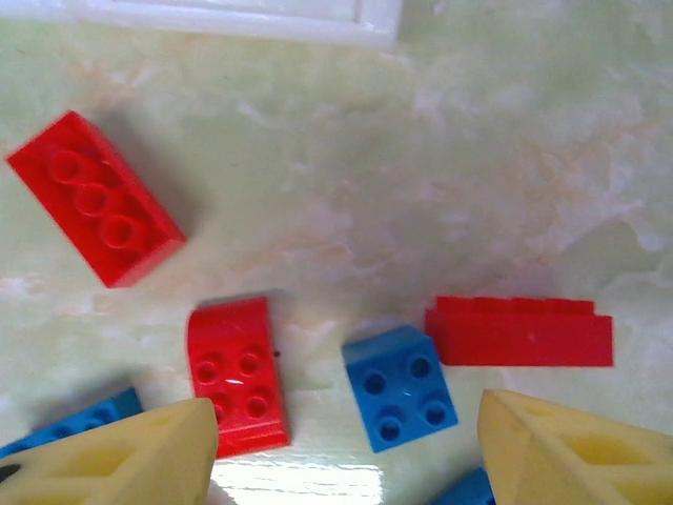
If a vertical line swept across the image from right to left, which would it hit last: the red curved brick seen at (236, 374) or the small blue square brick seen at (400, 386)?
The red curved brick.

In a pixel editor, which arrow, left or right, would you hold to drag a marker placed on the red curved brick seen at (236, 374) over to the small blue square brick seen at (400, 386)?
Right.

